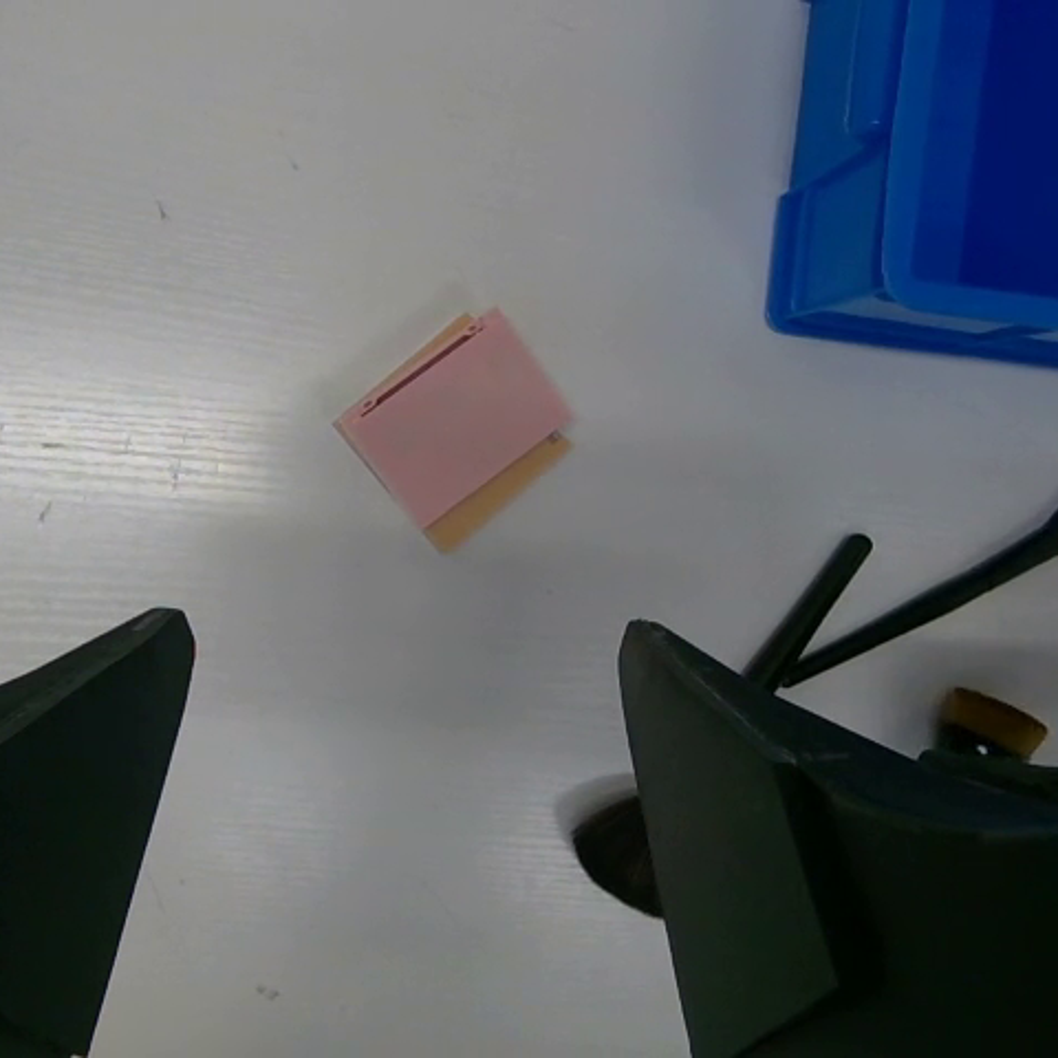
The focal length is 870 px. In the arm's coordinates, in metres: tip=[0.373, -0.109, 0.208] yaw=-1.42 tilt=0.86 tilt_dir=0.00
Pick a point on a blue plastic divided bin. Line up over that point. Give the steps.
Blue plastic divided bin: at (959, 208)
Spot straight below the gripper: (332, 559)
Offset right in the image ≈ 0.264 m
Offset up in the image ≈ 0.151 m
Image right, in the arm's axes = (cos(yaw), sin(yaw)) = (cos(-1.42), sin(-1.42)) = (0.150, -0.989)
Image up, in the arm's axes = (-sin(yaw), cos(yaw)) = (0.989, 0.150)
Move = offset right × image right + offset up × image up = 0.264 × (0.150, -0.989) + 0.151 × (0.989, 0.150) = (0.189, -0.238) m
Target = tip + move = (0.373, -0.109) + (0.189, -0.238) = (0.562, -0.347) m
Distance to move = √(0.189² + (-0.238)²) = 0.304 m
Lined up before the move (within 0.02 m)? 0.304 ≥ 0.02, so no
